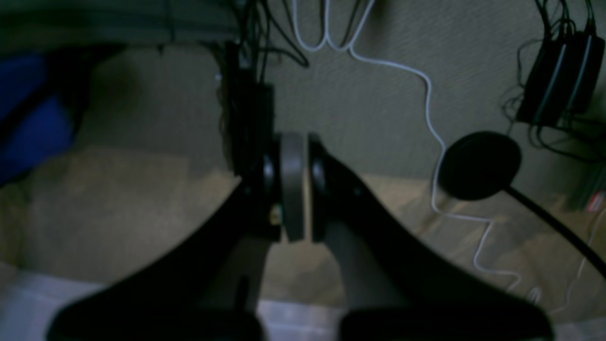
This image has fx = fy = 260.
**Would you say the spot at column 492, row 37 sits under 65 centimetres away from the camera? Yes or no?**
yes

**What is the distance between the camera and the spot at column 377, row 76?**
about 46.8 centimetres

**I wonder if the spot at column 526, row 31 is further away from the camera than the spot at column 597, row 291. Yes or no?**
no

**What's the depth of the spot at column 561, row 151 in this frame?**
about 54.8 centimetres

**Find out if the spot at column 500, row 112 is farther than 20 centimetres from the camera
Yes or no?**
yes

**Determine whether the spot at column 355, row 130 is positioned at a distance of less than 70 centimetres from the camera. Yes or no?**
yes

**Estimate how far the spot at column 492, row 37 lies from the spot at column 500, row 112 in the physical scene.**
about 14.3 centimetres

